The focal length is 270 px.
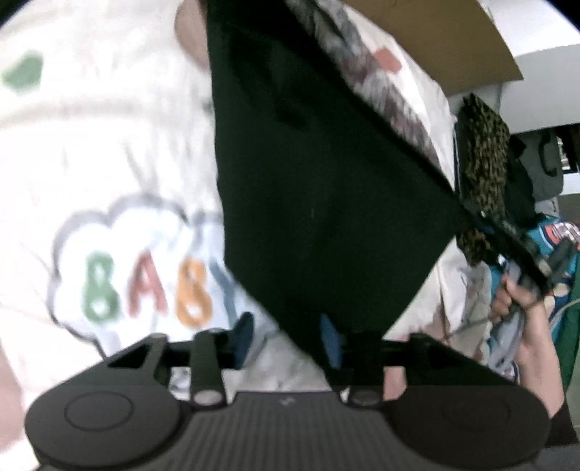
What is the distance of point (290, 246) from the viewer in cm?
21.4

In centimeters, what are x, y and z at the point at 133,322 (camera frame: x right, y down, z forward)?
(-10.2, 4.3, 14.9)

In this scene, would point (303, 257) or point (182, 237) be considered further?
point (303, 257)

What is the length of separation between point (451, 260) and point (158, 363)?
0.398 m

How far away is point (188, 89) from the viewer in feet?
0.598

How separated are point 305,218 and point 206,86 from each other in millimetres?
147

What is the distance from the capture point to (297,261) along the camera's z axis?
0.711ft

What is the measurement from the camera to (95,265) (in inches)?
5.43

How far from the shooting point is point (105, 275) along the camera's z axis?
141 millimetres

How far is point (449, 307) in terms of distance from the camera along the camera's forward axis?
35.0 cm

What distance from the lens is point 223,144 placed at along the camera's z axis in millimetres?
194

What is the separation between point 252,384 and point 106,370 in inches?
6.09

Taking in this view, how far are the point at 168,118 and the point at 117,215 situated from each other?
87mm

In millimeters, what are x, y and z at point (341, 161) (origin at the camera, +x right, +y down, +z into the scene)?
(50, -92, 248)

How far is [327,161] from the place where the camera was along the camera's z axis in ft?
0.781

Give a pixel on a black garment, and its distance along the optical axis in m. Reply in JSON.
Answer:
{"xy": [326, 203], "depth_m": 0.235}

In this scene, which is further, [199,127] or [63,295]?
[199,127]

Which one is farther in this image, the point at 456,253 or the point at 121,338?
the point at 456,253
